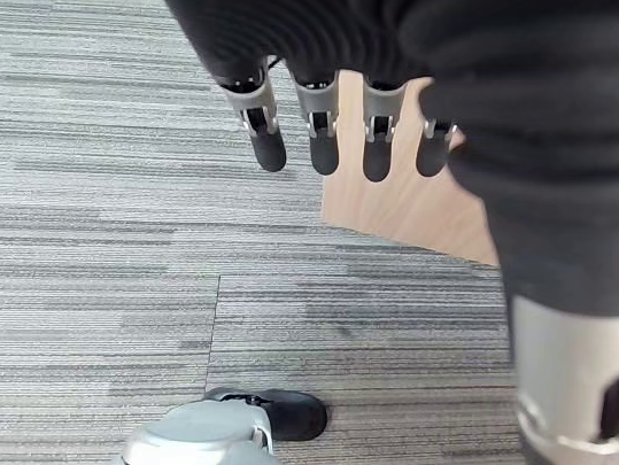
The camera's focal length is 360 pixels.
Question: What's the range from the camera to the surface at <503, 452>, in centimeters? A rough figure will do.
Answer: 49

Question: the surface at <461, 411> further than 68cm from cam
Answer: no

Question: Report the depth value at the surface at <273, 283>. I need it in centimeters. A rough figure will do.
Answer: 58

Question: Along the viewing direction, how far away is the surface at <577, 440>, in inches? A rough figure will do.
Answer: 3

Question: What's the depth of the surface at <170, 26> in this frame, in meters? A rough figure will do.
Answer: 0.87

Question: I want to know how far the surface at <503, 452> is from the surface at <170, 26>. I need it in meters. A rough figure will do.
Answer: 1.06

